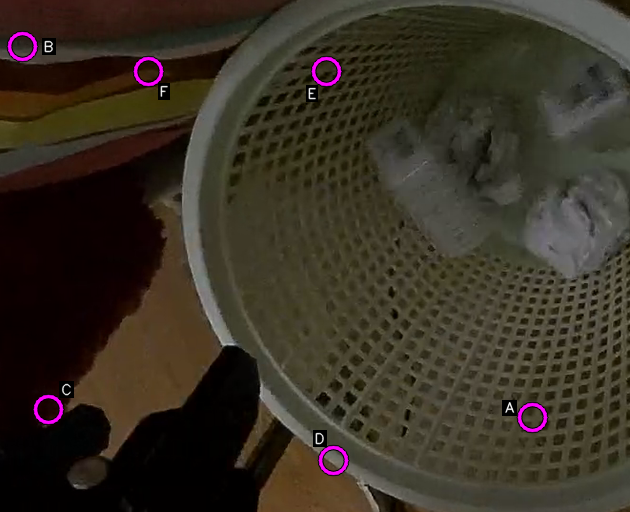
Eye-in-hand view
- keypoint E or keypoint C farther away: keypoint C
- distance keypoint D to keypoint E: 19.1 cm
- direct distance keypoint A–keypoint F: 24.7 cm
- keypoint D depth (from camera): 29.1 cm
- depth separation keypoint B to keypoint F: 6.2 cm
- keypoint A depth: 28.8 cm
